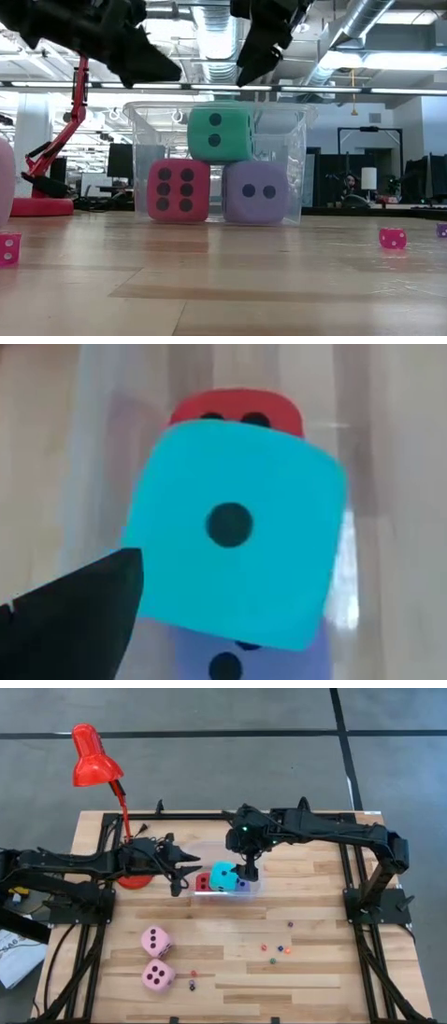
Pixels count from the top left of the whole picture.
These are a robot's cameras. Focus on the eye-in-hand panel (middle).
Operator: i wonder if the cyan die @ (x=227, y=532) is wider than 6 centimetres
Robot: Yes.
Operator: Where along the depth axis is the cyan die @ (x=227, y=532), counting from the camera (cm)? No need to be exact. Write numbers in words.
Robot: Seventeen centimetres.
